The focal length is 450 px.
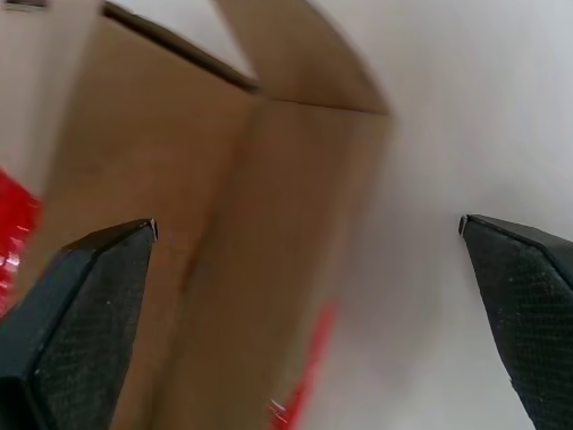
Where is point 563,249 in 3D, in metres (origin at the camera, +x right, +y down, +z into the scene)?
(0.045, 0.006, 0.072)

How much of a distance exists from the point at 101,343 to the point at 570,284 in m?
0.072

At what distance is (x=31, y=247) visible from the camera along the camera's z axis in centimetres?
10.3

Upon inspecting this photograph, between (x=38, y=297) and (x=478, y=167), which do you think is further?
(x=478, y=167)

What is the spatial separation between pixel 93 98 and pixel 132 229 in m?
0.033

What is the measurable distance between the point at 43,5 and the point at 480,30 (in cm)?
10.8

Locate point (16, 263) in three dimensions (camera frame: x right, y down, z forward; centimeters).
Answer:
(-6.3, 1.1, 10.5)

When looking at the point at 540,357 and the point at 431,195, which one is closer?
the point at 540,357

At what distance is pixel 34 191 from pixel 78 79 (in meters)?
0.028

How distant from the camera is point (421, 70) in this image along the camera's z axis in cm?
11.0

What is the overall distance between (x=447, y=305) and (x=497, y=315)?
1.4 cm

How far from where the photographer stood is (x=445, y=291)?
10.0 cm

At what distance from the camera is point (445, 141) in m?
0.106

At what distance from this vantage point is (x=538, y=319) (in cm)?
7.3

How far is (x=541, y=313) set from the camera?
0.072 meters

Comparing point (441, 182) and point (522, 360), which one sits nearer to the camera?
point (522, 360)

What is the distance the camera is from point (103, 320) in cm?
7.3

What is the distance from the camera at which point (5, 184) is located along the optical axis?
0.112m

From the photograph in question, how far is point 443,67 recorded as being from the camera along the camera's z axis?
10.8cm

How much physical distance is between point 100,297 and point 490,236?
7.3 cm

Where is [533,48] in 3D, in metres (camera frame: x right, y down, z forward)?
(0.057, -0.038, 0.099)
